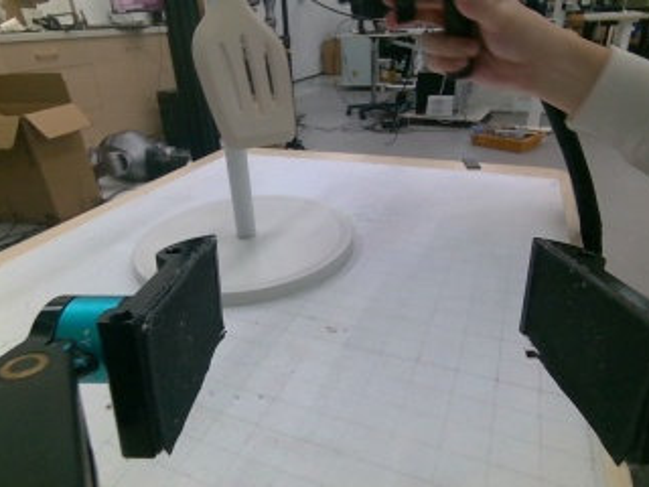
1. Estimate how far from the lens the spot at pixel (x=92, y=90) is. Report lengths in cm.
276 cm.
2. Report the depth value at the spatula. Report lengths in cm. Not visible? Then just say "can't see it".
36 cm.
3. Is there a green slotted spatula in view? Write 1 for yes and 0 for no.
0
